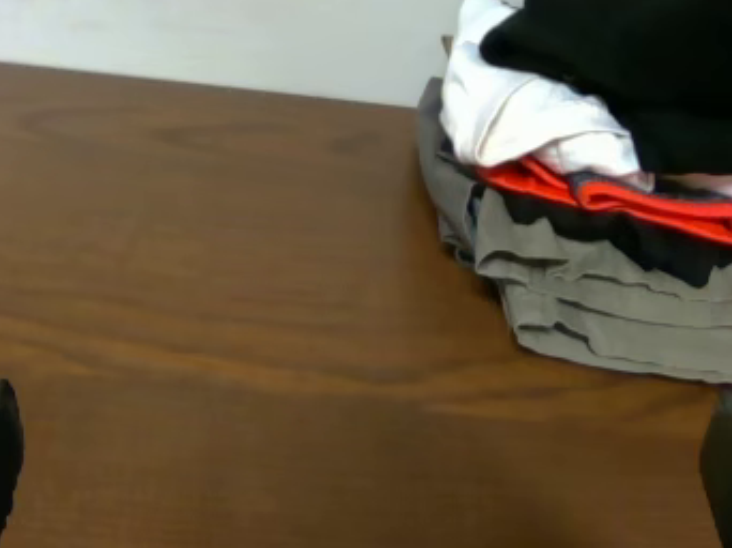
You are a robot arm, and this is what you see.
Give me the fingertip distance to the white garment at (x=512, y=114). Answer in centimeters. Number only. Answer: 29.4
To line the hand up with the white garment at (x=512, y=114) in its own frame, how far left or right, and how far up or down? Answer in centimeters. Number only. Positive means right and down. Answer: [7.8, 4.7]
